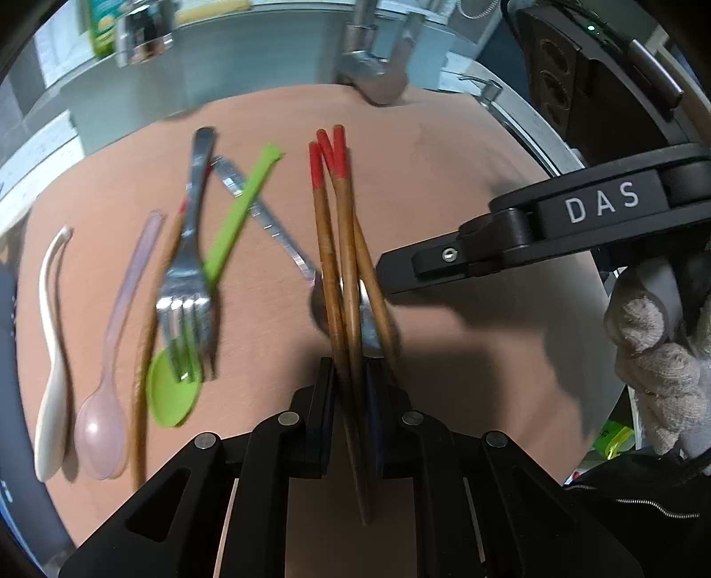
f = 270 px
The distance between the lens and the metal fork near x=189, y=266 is twelve centimetres.
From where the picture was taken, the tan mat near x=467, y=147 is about twenty-one centimetres away.
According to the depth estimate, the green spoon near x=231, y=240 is fourteen centimetres from the camera.
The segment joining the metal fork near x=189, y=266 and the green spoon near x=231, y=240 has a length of three centimetres.
